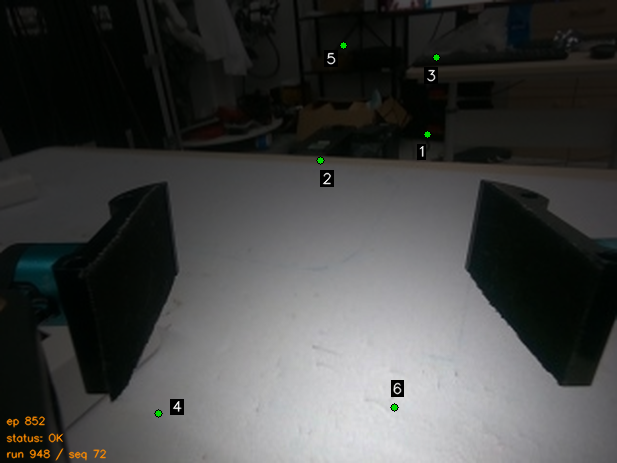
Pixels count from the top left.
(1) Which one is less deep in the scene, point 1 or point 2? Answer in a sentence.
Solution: When point 1 and point 2 are compared by distance to the camera, the closer is point 2.
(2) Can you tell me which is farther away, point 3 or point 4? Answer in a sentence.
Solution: Seen from the camera, of point 3 and point 4 the further one is point 3.
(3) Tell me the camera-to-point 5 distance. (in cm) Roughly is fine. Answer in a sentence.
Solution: The distance between the lens and point 5 is 319 centimetres.
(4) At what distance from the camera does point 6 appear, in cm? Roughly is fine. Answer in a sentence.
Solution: Point 6 lies at roughly 17 centimetres from the camera.
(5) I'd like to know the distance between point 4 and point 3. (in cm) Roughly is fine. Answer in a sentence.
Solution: A string stretched from point 4 to point 3 would measure 147 centimetres.
